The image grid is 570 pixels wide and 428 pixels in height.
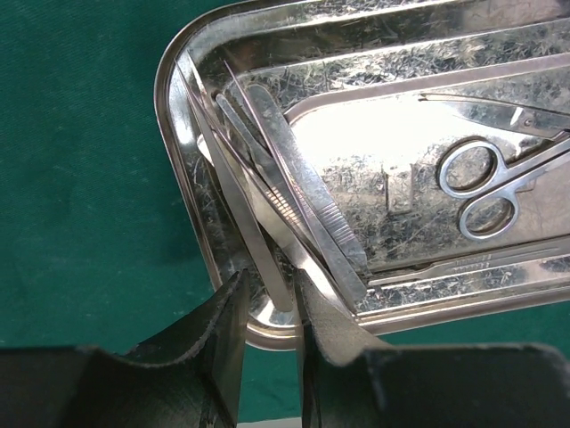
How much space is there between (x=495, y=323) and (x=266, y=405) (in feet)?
0.504

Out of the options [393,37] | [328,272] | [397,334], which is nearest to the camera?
[393,37]

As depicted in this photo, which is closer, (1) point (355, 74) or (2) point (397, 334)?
(1) point (355, 74)

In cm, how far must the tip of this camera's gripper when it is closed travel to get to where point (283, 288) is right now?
2.2

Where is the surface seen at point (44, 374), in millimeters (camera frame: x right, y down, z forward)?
(-23, 14, 31)

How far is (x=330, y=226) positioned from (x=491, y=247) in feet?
0.291

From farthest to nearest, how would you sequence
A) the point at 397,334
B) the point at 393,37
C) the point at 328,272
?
the point at 397,334, the point at 328,272, the point at 393,37

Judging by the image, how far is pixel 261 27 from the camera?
4.68 inches

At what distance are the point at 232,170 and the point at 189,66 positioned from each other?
0.040m

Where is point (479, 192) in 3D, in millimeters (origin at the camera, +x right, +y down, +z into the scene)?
(87, -11, 159)

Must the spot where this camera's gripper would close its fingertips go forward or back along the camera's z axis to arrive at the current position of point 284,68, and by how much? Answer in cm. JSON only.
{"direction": "back", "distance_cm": 2.2}

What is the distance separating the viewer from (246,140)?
0.134 metres

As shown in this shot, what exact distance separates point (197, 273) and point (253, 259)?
30 mm

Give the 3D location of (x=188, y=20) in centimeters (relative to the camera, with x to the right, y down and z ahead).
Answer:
(-3.5, -6.6, 11.6)

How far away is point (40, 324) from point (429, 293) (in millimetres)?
205

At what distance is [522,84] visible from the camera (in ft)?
0.452

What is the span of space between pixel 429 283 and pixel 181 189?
137 mm

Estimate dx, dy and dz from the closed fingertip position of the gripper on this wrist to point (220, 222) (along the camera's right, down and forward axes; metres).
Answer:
(-0.023, -0.022, 0.004)

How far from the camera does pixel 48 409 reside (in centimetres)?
3.0

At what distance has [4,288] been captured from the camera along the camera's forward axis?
162 millimetres

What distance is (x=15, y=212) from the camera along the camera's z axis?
0.144m

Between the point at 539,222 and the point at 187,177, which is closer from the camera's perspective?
the point at 187,177

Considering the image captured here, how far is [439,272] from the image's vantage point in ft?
0.603

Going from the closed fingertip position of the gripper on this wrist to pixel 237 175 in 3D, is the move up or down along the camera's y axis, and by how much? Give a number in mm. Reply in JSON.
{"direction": "up", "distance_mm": 41}

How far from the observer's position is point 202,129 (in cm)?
12.9

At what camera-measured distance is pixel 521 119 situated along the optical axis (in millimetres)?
145

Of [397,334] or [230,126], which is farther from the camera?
[397,334]
